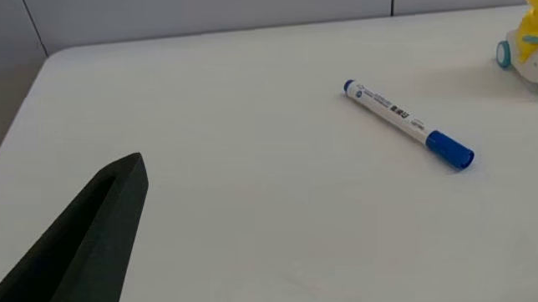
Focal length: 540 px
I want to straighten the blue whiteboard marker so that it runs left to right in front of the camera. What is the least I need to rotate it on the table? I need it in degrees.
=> 56
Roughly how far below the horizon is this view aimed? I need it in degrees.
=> 38
